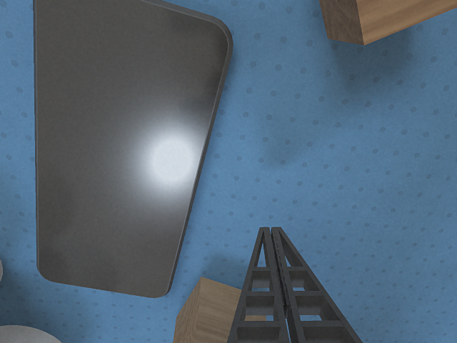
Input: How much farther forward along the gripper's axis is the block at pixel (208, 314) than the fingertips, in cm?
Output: 0.8 cm.
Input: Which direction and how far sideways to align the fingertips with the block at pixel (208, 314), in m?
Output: Left 0.025 m.
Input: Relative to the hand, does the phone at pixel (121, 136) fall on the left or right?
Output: Left.
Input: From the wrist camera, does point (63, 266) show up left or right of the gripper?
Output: Left.
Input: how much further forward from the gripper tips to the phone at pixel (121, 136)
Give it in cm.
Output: 2.3 cm.
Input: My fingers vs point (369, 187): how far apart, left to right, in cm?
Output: Right 5.2 cm.
